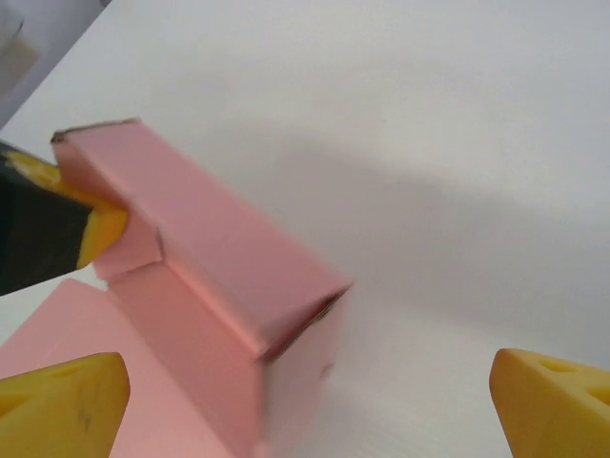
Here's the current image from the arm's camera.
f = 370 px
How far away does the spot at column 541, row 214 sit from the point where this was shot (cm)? 26.8
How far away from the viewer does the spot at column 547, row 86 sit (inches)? 12.4
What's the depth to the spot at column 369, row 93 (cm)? 36.8
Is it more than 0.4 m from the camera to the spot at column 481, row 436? no
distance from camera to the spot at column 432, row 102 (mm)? 342
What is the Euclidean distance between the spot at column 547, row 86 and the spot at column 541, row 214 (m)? 0.126
